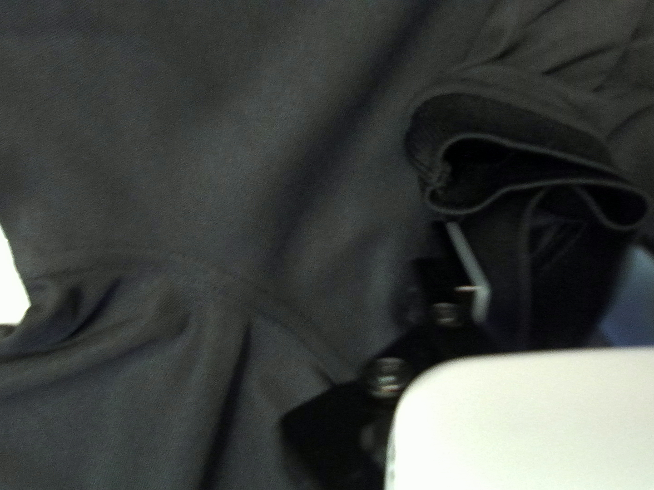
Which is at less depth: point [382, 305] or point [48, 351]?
point [48, 351]
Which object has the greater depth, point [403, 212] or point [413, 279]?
point [403, 212]
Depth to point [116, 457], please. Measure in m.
0.175 m
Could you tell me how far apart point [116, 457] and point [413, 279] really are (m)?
0.127 m
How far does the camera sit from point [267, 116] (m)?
0.147 m
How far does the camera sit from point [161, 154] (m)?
0.147 m
